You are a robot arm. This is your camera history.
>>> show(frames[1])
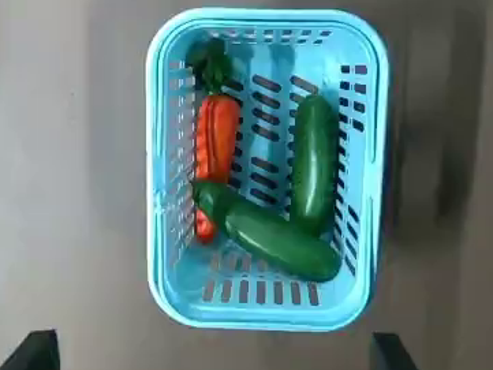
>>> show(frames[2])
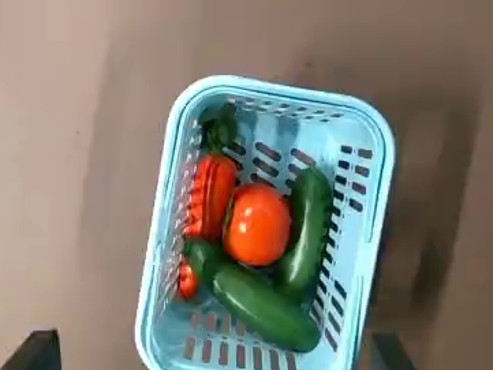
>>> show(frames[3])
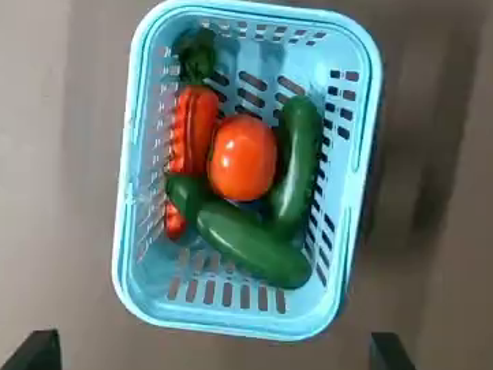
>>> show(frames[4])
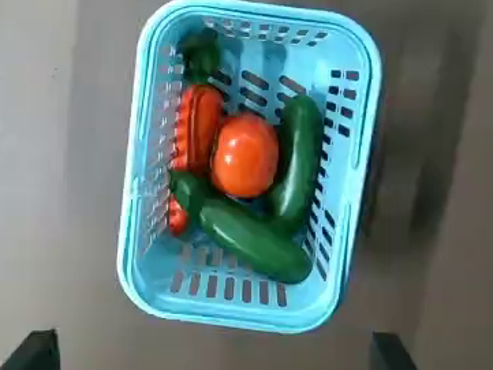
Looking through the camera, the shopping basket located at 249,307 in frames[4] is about 470mm away.
